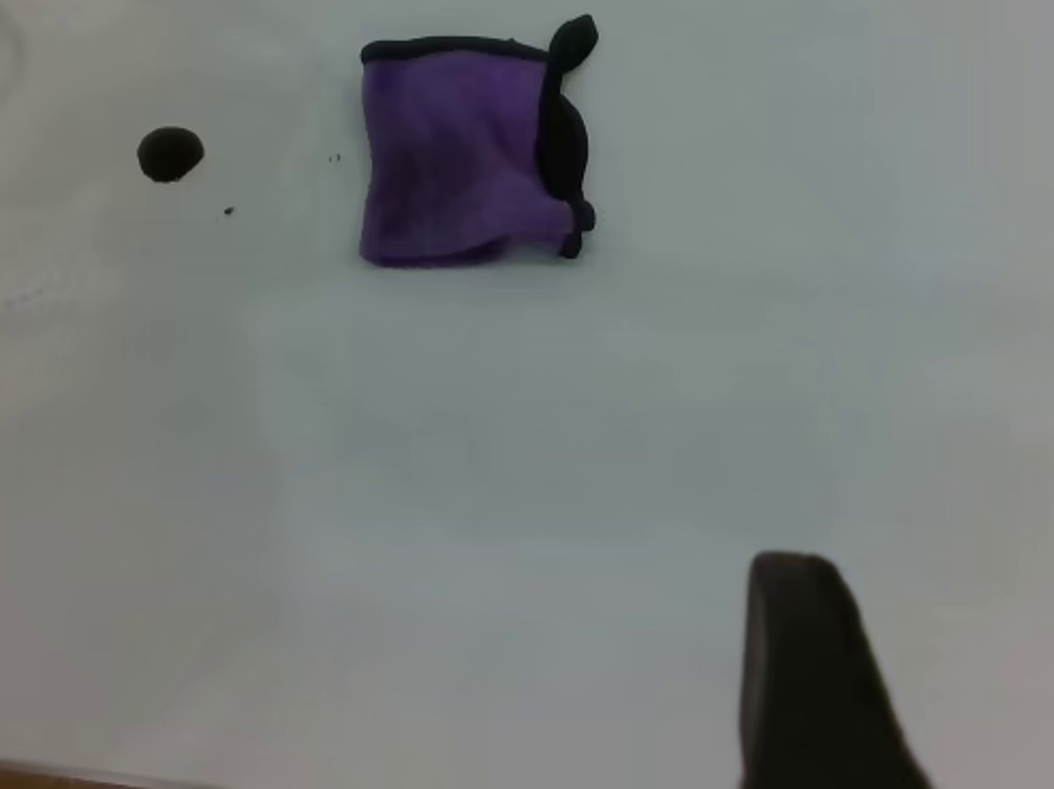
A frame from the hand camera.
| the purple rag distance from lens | 58 centimeters |
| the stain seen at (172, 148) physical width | 3 centimeters |
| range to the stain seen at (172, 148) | 60 centimeters |
